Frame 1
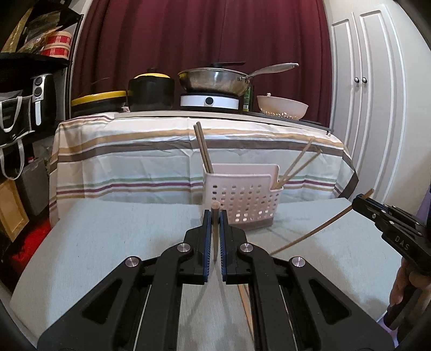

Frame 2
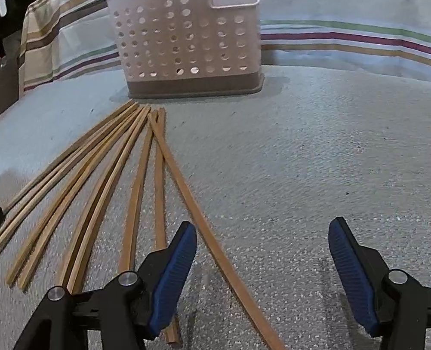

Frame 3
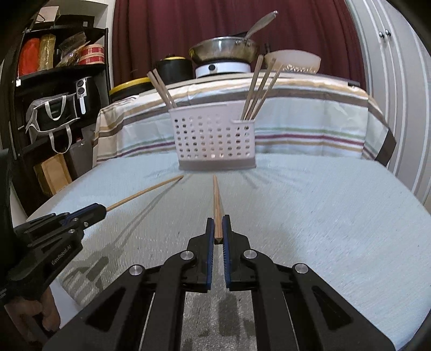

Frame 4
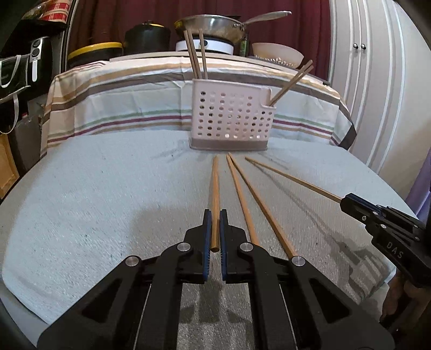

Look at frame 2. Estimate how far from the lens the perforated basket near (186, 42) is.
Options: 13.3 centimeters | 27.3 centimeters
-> 27.3 centimeters
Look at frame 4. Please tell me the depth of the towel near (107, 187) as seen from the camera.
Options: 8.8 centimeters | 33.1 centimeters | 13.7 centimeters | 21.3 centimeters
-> 21.3 centimeters
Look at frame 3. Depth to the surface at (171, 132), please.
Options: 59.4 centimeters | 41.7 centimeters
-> 59.4 centimeters
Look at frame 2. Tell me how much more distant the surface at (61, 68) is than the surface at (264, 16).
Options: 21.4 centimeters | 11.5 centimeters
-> 21.4 centimeters
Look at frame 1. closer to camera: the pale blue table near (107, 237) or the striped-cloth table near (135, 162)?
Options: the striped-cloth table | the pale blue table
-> the pale blue table
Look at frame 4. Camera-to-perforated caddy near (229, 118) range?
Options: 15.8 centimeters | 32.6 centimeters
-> 32.6 centimeters
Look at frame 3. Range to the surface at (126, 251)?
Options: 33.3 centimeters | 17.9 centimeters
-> 17.9 centimeters
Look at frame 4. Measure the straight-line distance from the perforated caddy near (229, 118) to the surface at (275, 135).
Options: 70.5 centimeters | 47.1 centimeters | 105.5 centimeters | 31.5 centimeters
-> 31.5 centimeters
